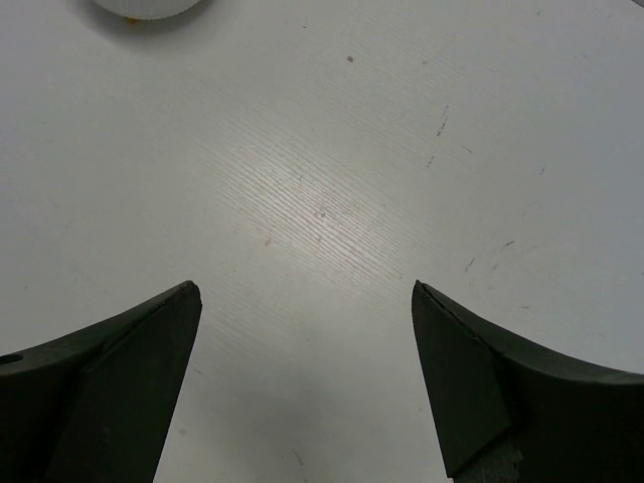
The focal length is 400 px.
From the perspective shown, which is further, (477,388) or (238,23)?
(238,23)

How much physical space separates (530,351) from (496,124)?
35.2 cm

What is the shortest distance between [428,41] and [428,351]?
0.360 m

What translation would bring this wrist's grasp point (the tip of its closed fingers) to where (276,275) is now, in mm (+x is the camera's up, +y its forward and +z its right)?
(-8, 209, -35)

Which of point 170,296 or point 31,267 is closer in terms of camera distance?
point 170,296

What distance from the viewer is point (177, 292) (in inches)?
5.16

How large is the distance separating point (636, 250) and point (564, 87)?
6.82 inches

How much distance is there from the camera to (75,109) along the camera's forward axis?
37.0cm

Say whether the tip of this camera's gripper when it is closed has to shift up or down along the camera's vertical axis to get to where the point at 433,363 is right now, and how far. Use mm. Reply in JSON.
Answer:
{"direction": "down", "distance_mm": 20}

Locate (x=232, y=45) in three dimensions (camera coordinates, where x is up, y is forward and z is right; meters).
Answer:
(0.197, 0.382, -0.087)

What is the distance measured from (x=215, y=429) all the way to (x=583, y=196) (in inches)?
15.87

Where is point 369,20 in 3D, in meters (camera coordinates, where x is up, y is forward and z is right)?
(0.226, 0.389, 0.047)

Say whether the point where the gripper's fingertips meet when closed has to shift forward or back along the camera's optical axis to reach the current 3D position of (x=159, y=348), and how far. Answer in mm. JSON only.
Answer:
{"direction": "back", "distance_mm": 36}

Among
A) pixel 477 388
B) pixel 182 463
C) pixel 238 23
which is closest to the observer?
pixel 477 388

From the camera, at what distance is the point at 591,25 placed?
0.396 metres

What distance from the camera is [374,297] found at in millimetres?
358

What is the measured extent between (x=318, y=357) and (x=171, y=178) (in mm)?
212

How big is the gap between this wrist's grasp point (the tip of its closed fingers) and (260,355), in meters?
0.220

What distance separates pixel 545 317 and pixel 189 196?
1.141 feet

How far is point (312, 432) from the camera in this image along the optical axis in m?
0.343

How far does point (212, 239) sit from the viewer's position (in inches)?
14.16

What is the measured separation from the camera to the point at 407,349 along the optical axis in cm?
35.4

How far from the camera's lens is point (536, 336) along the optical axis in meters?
0.359

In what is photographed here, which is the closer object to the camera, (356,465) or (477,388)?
(477,388)

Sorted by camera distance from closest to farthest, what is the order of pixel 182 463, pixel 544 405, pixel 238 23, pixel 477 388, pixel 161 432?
pixel 544 405, pixel 477 388, pixel 161 432, pixel 182 463, pixel 238 23

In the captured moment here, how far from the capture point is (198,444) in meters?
0.339

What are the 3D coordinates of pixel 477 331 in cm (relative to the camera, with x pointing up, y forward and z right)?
(-2.1, 9.7, 3.8)
